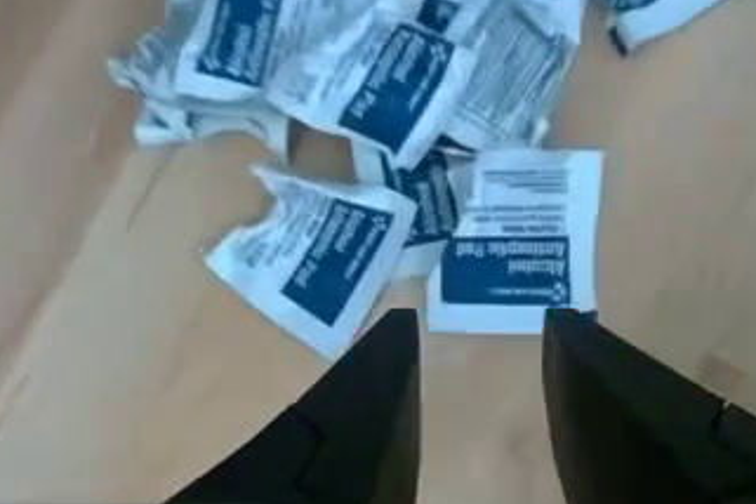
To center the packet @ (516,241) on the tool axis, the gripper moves 1.6 cm to the right and 2.6 cm down.
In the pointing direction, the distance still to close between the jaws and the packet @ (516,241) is 10.8 cm.
